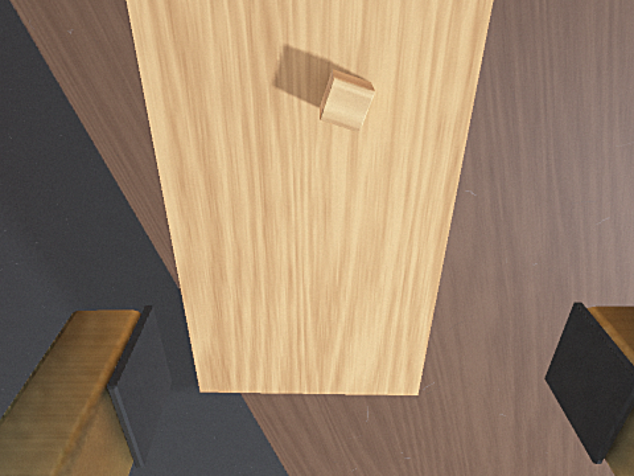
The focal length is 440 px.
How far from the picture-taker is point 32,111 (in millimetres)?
1177

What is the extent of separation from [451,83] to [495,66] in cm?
2.9

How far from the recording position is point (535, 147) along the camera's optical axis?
1.022ft

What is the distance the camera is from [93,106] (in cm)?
29.7

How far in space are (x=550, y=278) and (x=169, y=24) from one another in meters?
0.34

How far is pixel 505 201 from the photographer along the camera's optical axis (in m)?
0.33

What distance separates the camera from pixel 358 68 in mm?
284

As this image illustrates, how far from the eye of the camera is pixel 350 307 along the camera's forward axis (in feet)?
1.27

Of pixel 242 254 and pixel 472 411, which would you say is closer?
pixel 242 254

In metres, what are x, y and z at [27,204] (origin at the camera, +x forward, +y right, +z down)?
(1.322, -0.871, -0.101)

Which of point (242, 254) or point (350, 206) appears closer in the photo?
point (350, 206)

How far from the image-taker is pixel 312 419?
46.7 cm

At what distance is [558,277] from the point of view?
1.212 ft

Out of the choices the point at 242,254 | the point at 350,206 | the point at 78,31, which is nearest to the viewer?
the point at 78,31

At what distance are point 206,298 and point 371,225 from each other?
0.15 m

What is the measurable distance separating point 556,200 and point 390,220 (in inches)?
4.83

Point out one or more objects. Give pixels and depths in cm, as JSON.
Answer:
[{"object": "cube", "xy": [346, 101], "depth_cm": 26.8}]

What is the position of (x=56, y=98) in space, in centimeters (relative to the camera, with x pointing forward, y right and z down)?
(115.9, -68.6, -36.7)
